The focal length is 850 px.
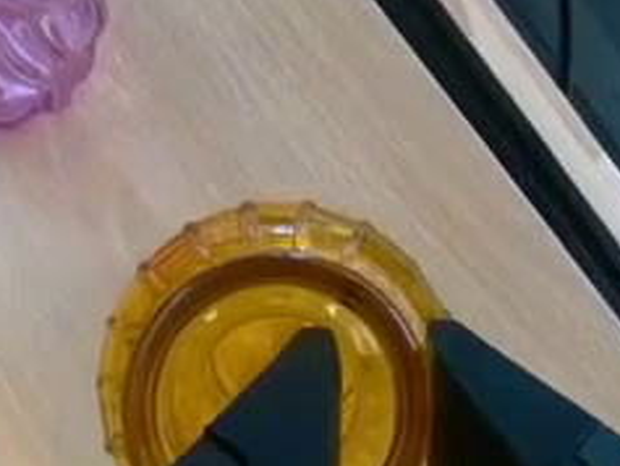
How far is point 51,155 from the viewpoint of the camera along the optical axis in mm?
210

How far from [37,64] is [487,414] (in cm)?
12.8

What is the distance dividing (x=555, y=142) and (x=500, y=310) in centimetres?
17.1

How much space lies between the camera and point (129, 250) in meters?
0.21

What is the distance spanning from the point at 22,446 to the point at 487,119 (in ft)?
0.78

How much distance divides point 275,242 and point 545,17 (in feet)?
2.29

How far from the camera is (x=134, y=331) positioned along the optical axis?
103mm

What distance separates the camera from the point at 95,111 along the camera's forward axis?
0.21 m

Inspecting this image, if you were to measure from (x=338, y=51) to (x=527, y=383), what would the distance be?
14.3cm

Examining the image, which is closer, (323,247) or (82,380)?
(323,247)

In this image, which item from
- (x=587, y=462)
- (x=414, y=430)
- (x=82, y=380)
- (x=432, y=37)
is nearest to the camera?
(x=587, y=462)

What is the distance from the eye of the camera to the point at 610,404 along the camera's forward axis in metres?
0.21

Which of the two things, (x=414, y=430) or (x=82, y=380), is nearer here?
(x=414, y=430)

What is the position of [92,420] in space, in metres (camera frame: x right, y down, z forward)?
(-0.053, 0.045, 0.205)

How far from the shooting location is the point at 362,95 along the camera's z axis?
0.21m

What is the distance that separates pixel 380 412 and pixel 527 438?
0.03m

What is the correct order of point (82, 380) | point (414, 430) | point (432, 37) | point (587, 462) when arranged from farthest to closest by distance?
1. point (432, 37)
2. point (82, 380)
3. point (414, 430)
4. point (587, 462)

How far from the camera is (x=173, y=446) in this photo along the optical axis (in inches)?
4.05

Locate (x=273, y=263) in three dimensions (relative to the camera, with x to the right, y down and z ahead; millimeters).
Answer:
(-4, 4, 102)

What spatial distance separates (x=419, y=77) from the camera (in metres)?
0.21

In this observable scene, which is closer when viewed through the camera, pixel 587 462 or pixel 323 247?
pixel 587 462

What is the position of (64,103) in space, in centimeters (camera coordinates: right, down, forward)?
(-5.6, -3.0, 19.2)

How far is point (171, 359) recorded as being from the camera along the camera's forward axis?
4.02 inches
